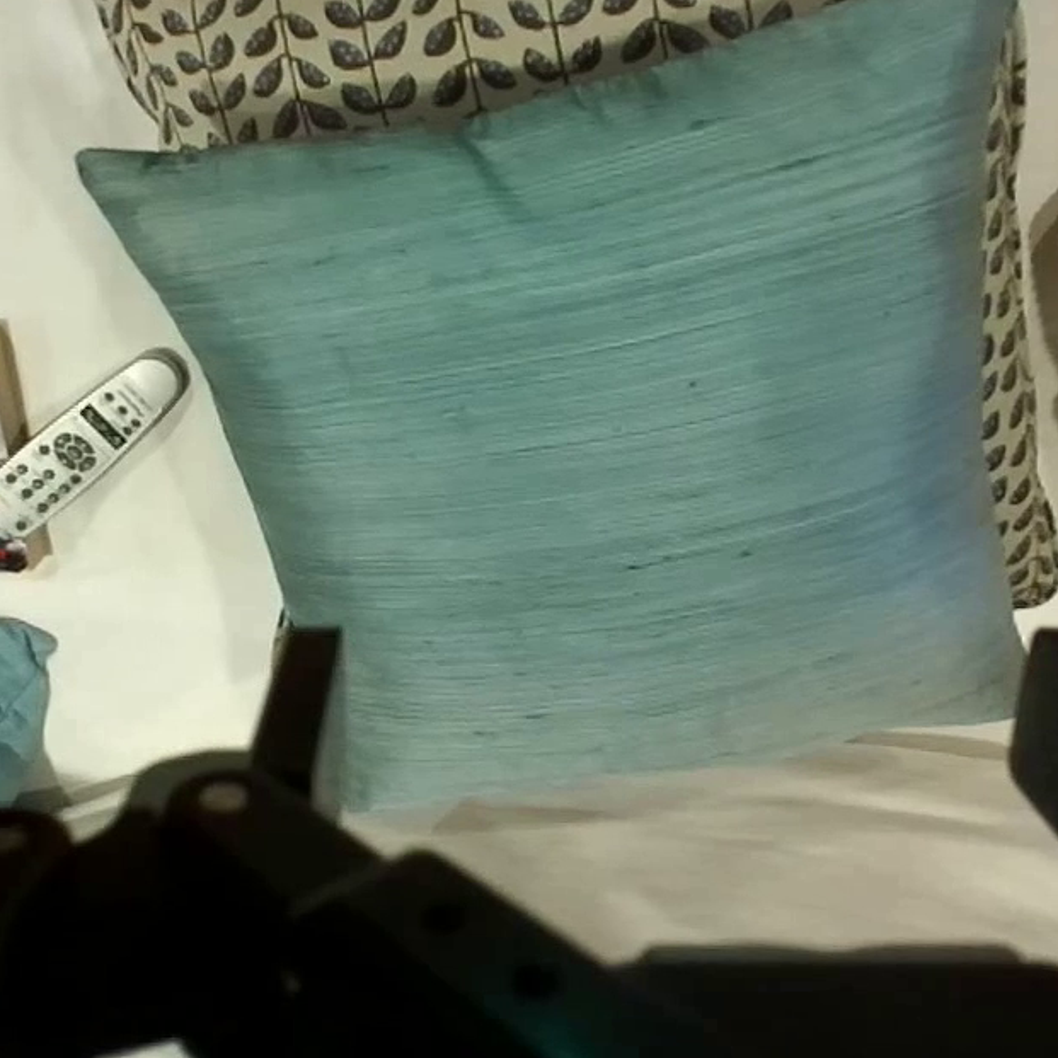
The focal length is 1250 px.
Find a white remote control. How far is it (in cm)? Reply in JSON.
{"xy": [109, 419], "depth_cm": 82.4}
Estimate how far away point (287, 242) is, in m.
0.500
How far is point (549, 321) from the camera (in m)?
0.493
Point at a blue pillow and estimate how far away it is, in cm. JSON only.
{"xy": [578, 322], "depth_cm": 49.2}
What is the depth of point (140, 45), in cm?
68.2
